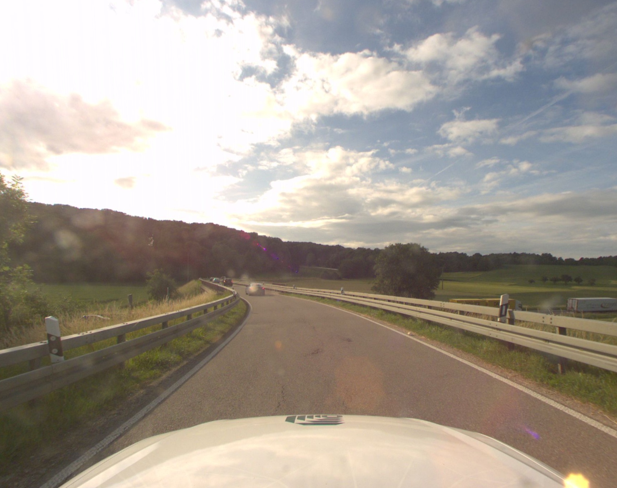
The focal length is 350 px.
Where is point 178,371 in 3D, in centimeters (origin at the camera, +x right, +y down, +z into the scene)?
(-245, 239, 643)

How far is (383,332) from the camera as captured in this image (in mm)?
10117

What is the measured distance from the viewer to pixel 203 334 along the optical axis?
10511 mm

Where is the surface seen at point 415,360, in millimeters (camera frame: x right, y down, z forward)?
(2014, 2145, 6306)

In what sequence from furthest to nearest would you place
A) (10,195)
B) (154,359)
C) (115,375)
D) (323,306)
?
(323,306) → (10,195) → (154,359) → (115,375)

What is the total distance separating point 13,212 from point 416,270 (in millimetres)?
50477

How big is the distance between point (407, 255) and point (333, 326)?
139 ft

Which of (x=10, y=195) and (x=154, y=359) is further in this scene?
(x=10, y=195)

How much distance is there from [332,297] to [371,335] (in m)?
14.6

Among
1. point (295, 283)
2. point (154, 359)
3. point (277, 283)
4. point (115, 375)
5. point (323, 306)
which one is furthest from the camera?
point (277, 283)

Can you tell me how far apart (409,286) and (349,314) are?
37.7m

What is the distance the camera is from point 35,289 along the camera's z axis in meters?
11.4

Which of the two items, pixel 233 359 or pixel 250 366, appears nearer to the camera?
pixel 250 366

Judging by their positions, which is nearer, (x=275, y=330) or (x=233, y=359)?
(x=233, y=359)

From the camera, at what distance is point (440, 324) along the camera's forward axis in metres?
9.88

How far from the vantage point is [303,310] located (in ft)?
62.5

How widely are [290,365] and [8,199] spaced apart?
968cm

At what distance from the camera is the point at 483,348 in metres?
6.85

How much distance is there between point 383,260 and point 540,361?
169ft

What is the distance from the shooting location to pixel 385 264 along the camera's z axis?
179 feet

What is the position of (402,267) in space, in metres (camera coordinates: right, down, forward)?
(14.97, 3.81, 55.22)

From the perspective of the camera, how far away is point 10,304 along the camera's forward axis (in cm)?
1101

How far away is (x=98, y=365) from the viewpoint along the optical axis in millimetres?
4801
